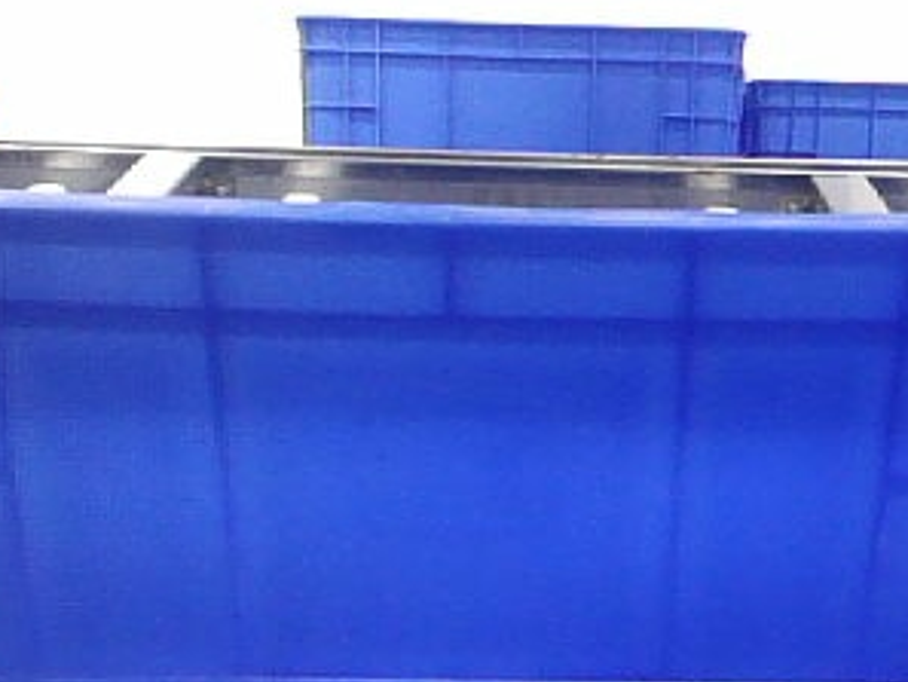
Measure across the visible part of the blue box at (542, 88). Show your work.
True span ≈ 32.8 cm
Endpoints: (305, 80), (739, 95)
Span in the image = √((739 - 305)² + (95 - 80)²) = 434 px
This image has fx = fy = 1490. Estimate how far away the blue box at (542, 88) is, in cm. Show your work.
Distance = focal length × true span / span in the image = 1490 × 32.8 / 434 = 112.6 cm
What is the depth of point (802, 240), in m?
0.408
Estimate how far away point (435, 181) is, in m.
0.937
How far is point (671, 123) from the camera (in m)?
1.143
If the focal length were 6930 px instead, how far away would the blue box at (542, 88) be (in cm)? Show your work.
Distance = focal length × true span / span in the image = 6930 × 32.8 / 434 = 523.7 cm
